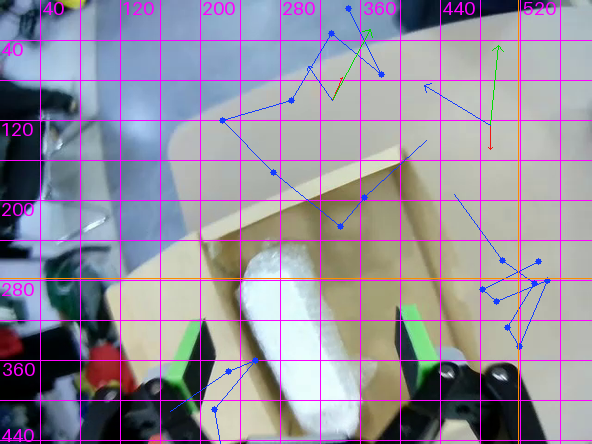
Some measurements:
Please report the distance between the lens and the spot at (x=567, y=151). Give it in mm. 294 mm.
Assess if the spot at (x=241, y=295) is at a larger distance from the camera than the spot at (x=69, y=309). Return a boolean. False
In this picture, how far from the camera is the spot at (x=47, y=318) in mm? 1508 mm.
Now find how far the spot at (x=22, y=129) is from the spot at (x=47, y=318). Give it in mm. 1069 mm.
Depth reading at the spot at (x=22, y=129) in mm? 1126 mm.
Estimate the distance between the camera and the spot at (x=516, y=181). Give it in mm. 307 mm.
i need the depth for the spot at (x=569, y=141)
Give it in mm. 293 mm.
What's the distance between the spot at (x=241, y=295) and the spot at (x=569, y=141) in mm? 398 mm.
